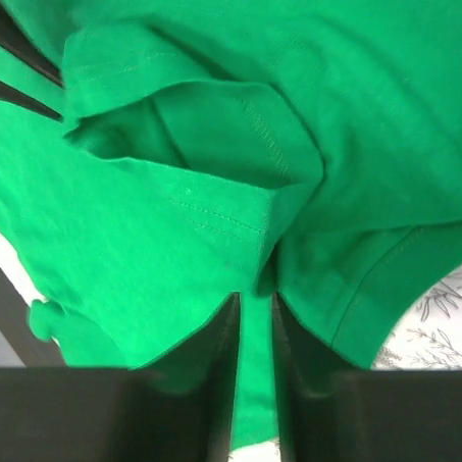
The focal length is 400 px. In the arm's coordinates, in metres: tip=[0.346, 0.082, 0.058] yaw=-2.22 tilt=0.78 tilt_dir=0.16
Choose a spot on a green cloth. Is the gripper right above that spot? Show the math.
Green cloth: pixel (324, 152)
Spot straight below the gripper: (309, 265)
Gap right in the image: about 0.009 m
Gap up in the image: about 0.051 m
Image right, in the arm's axes = (cos(yaw), sin(yaw)) = (cos(-2.22), sin(-2.22)) = (-0.605, -0.797)
Image up, in the arm's axes = (-sin(yaw), cos(yaw)) = (0.797, -0.605)
Move = gap right * image right + gap up * image up = 0.009 * (-0.605, -0.797) + 0.051 * (0.797, -0.605) = (0.035, -0.038) m
Target = tip + move = (0.346, 0.082) + (0.035, -0.038) = (0.381, 0.044) m
Distance to move = sqrt(0.035^2 + (-0.038)^2) = 0.052 m
Lined up (within 0.02 m)? 0.052 >= 0.02, so no
